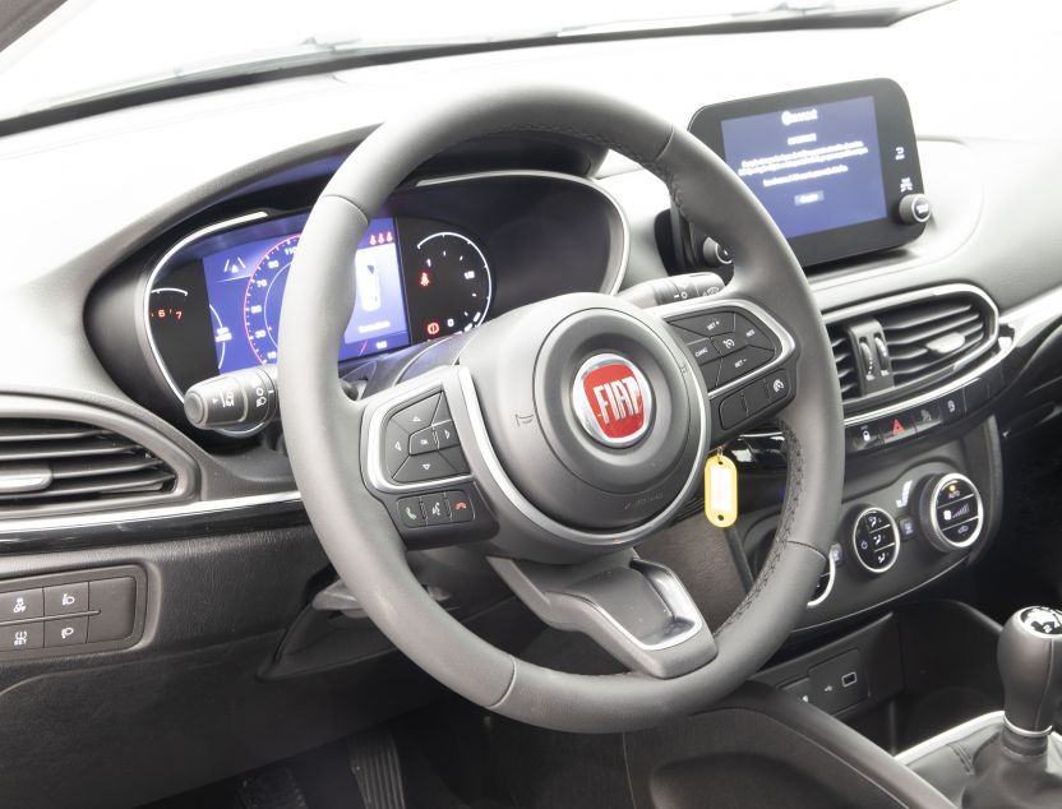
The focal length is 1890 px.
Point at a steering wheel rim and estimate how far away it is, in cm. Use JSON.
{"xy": [345, 417], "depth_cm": 106.8}
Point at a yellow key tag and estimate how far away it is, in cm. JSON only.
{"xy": [721, 491], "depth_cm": 119.0}
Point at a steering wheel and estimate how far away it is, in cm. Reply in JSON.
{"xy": [564, 434], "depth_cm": 107.5}
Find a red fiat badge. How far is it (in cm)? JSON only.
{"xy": [612, 400], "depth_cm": 109.4}
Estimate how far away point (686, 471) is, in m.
1.122
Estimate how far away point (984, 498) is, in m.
1.661
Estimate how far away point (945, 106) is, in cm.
176.1
